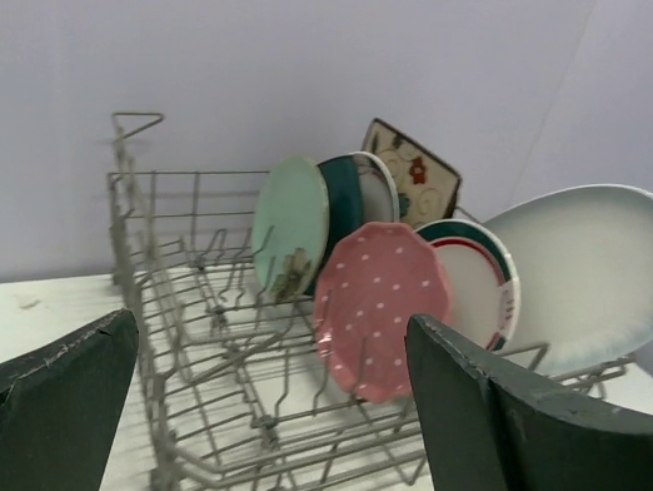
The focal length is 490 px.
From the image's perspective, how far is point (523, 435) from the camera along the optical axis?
0.076 metres

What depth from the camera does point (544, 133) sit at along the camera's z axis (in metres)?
0.952

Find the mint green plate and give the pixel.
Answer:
(290, 226)

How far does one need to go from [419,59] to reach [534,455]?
762 millimetres

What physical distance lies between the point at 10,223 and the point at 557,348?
67.9cm

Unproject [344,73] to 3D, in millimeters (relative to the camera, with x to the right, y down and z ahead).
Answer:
(24, -245, 716)

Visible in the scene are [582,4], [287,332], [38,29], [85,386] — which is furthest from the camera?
[582,4]

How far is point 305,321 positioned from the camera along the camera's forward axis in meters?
0.667

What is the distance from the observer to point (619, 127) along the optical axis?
83.6cm

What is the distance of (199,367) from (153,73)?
14.28 inches

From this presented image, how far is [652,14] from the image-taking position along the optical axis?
0.790m

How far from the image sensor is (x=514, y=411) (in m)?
0.079

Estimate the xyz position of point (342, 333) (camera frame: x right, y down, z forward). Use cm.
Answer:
(1.7, 10.3, 57.4)

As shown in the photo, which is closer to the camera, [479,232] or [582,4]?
[479,232]

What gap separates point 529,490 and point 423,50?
76.2cm

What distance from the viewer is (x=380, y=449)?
0.534 m

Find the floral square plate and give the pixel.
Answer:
(412, 169)

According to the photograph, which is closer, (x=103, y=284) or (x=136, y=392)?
(x=136, y=392)

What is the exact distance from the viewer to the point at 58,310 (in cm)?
61.7
